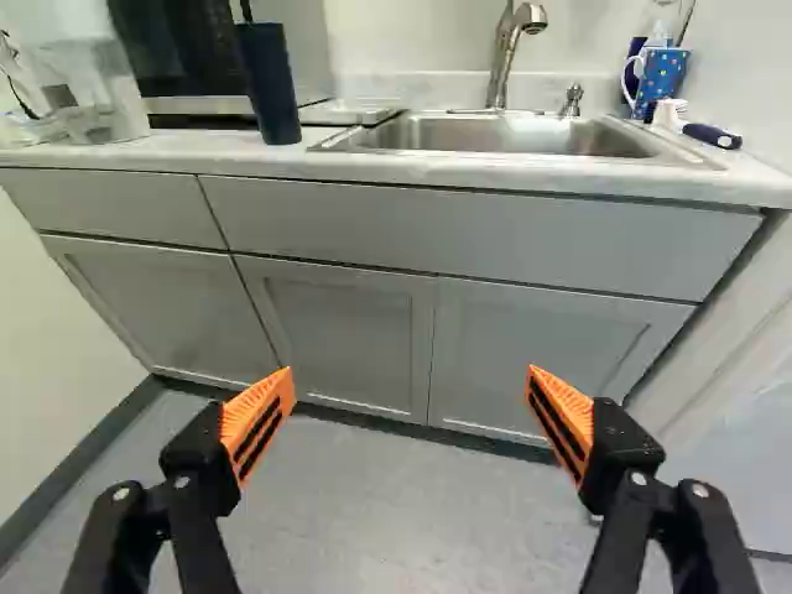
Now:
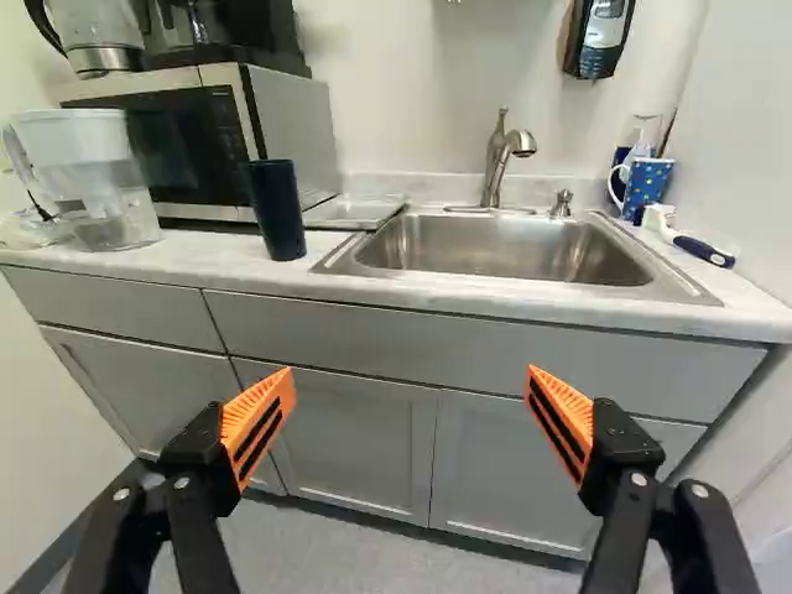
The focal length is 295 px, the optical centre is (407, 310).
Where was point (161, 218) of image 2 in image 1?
[151, 115]
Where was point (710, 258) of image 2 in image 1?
[718, 141]
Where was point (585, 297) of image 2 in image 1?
[586, 163]
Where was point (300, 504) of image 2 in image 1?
[307, 409]
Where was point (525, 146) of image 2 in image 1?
[535, 18]
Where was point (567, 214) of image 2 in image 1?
[576, 114]
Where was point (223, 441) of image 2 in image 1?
on the gripper
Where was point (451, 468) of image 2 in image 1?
[448, 363]
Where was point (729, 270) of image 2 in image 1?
[735, 151]
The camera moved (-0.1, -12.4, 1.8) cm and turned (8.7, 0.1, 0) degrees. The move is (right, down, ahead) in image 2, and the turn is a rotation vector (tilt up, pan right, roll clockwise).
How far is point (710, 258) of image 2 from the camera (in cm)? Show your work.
In image 1: (718, 141)
Lens distortion: too large to triangulate
Depth by eye ≈ 51.2 cm
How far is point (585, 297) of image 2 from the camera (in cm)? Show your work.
In image 1: (586, 163)
Lens distortion: small
With the camera's turn undone = (586, 163) rotated by (-8.7, -0.1, 0) degrees = (575, 215)
Disparity in y = 215 − 297 = -82 px
Pixels from centre = 215 − 310 = -95 px
Depth = (focal length × move down − pixels from centre × move ahead) ÷ disparity = (295 × (-12.4) − (-95) × 1.8) ÷ (-82) = (-3658 − (-171)) ÷ (-82) = -3487 ÷ (-82) = 42.5 cm
